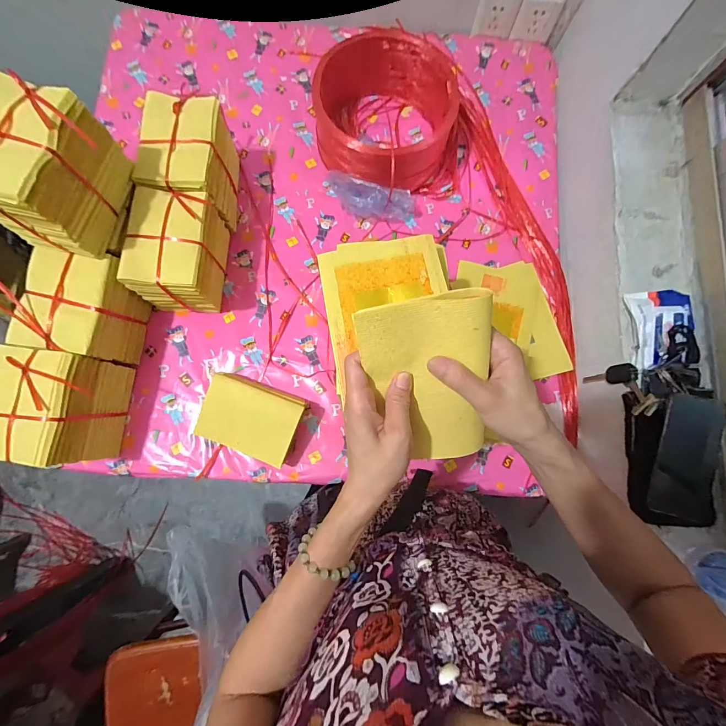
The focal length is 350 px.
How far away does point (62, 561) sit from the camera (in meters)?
1.229

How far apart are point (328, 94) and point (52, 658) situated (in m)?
1.734

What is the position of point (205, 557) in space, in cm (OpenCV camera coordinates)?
(-36.5, 44.9, 79.9)

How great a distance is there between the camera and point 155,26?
747 millimetres

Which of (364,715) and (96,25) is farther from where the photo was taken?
(96,25)

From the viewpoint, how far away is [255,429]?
57.9 centimetres

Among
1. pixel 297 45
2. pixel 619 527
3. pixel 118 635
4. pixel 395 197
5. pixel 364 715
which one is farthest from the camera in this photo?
pixel 118 635

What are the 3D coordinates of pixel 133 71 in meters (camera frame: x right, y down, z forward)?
(-0.487, -0.617, 0.732)

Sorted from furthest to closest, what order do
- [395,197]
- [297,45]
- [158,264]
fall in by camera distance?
[297,45] > [395,197] > [158,264]

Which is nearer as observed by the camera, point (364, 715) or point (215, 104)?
point (364, 715)

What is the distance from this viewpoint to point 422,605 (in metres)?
0.254

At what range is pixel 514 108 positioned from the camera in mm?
762

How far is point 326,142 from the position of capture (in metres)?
0.668

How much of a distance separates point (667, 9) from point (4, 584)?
2.256 m

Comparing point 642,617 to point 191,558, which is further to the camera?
point 191,558

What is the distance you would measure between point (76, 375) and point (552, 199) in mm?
944

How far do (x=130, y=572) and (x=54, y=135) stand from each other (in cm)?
137.8

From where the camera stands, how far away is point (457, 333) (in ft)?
0.924

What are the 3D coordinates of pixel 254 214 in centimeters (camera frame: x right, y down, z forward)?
(-22.2, -30.3, 70.4)

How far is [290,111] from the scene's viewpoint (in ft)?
2.456

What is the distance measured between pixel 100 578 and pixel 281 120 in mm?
1496

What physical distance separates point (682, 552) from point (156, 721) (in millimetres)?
1160

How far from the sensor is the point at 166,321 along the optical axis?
2.167 ft
